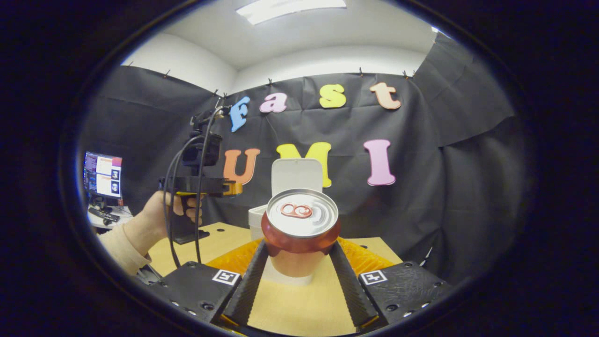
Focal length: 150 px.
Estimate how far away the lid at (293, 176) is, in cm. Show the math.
Actual size ≈ 18.9 cm
Opposite edges: (271, 177), (322, 175)
Size in the image = √((322 − 271)² + (177 − 175)²) = 51 px
Depth = focal length × actual size / size in the image = 150 × 18.9 / 51 = 55.6 cm
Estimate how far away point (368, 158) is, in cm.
79.9
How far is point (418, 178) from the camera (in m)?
0.688
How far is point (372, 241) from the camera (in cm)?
69.9
